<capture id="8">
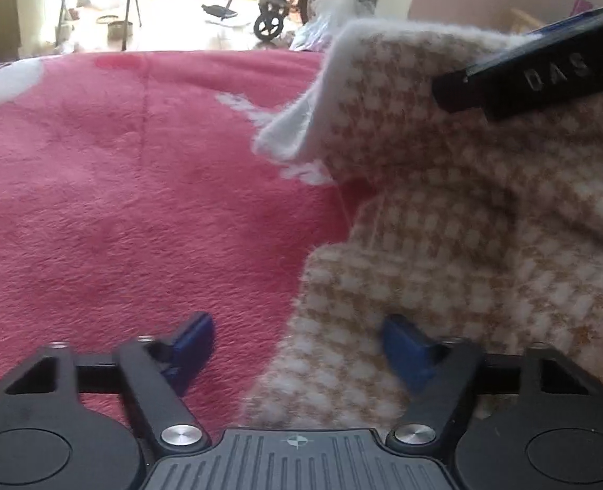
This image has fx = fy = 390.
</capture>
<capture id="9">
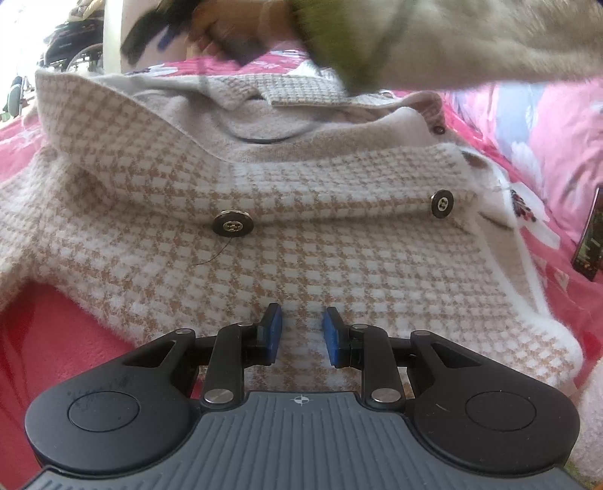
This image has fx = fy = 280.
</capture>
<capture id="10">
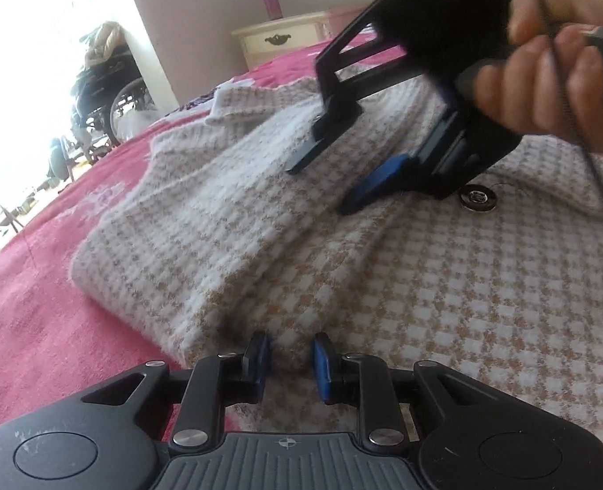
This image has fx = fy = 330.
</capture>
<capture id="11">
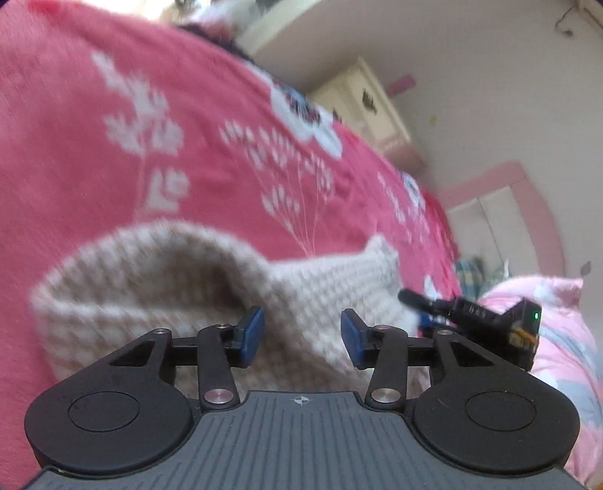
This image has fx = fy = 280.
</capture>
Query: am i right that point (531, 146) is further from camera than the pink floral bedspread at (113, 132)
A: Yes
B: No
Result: A: Yes
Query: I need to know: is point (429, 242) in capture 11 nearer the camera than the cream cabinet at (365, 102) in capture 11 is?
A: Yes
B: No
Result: A: Yes
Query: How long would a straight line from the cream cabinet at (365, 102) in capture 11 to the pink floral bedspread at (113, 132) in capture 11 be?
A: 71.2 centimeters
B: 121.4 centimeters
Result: B: 121.4 centimeters
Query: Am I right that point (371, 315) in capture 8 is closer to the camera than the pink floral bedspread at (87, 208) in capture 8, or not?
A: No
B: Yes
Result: B: Yes
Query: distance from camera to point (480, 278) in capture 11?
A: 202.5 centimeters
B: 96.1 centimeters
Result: B: 96.1 centimeters
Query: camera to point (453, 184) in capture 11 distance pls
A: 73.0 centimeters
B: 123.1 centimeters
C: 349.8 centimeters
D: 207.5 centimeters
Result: B: 123.1 centimeters
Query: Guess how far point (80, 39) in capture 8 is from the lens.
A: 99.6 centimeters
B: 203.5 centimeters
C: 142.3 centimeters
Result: C: 142.3 centimeters
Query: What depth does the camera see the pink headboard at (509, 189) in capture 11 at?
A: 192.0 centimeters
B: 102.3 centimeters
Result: B: 102.3 centimeters
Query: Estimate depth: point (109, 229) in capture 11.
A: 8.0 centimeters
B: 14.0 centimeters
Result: B: 14.0 centimeters
